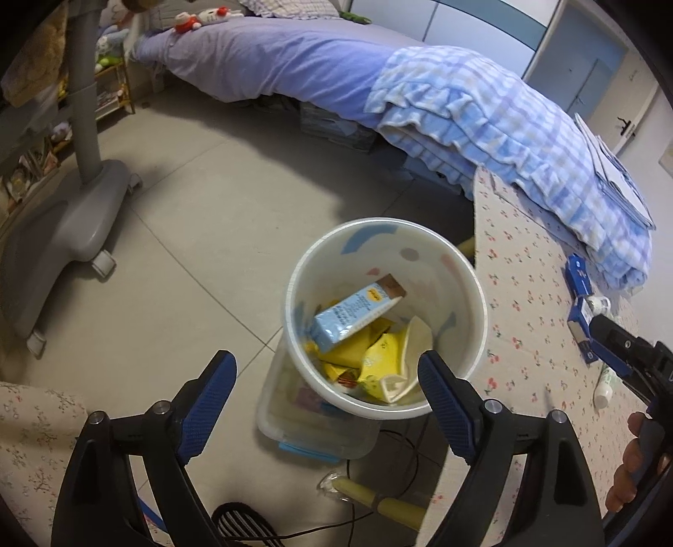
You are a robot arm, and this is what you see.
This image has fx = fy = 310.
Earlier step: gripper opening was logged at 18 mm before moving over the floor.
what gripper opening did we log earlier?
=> 18 mm
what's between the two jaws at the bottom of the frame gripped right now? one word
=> Nothing
Which is the more faraway one, the spot at (x=337, y=173) or the spot at (x=278, y=256)?
=> the spot at (x=337, y=173)
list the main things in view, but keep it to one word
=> Bedroom
Which one's further back, the spot at (x=276, y=466) or the bin at (x=468, y=271)?
=> the spot at (x=276, y=466)
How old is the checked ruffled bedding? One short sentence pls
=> I can't tell its age from a photo.
